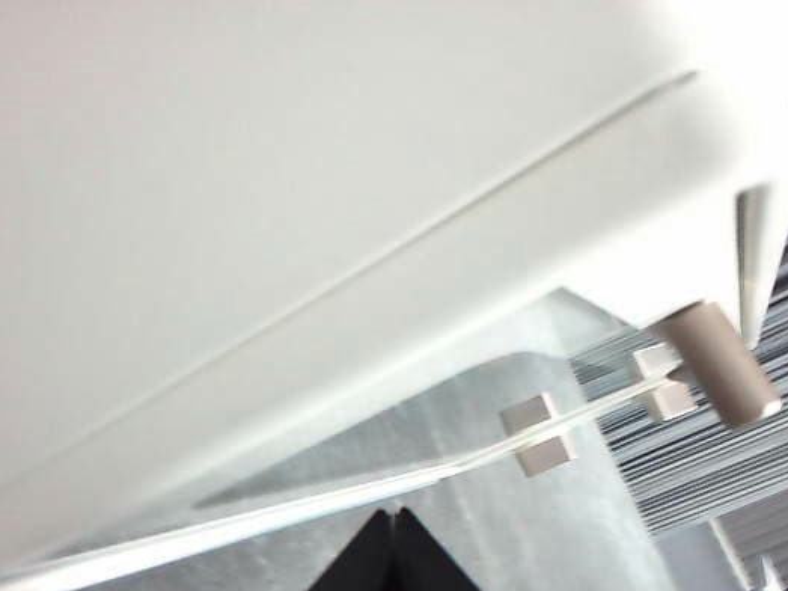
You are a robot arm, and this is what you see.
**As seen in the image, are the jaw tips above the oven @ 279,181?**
No.

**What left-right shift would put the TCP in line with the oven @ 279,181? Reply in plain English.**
Taken left-right from the claw, the oven @ 279,181 is located 1.7cm to the left.

